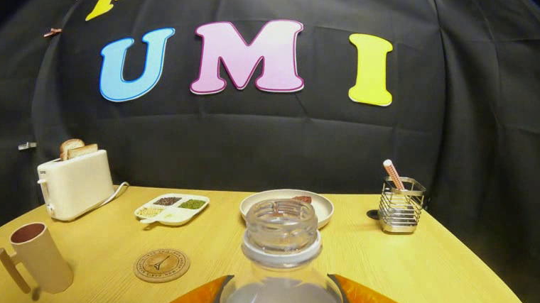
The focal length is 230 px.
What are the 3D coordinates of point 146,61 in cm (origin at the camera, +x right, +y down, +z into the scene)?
(-42.9, -37.6, 67.2)

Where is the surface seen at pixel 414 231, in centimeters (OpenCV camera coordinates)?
(28.8, 17.4, 37.1)

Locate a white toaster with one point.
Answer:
[76, 183]

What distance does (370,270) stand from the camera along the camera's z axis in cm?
27.0

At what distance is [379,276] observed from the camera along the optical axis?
0.823ft

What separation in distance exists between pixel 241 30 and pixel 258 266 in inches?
30.49

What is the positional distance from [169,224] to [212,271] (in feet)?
0.608

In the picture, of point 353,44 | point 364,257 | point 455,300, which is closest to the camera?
point 455,300

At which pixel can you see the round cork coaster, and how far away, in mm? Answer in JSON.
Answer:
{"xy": [161, 265], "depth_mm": 280}

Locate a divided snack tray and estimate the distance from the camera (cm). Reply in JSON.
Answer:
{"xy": [172, 208], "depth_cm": 47.5}

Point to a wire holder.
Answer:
(400, 206)

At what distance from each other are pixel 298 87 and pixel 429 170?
55.6 cm

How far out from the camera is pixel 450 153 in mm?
640

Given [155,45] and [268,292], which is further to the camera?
[155,45]

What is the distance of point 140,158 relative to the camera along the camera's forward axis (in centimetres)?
70.4

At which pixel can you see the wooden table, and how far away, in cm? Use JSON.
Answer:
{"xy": [435, 274], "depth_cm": 23.0}

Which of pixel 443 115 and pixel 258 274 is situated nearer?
pixel 258 274

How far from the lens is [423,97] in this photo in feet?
2.170

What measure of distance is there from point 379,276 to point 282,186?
470 mm

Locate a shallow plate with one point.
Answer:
(258, 199)

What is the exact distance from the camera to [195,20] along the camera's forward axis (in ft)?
2.156

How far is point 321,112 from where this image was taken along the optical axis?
2.224 ft

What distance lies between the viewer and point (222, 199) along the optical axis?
1.934 feet
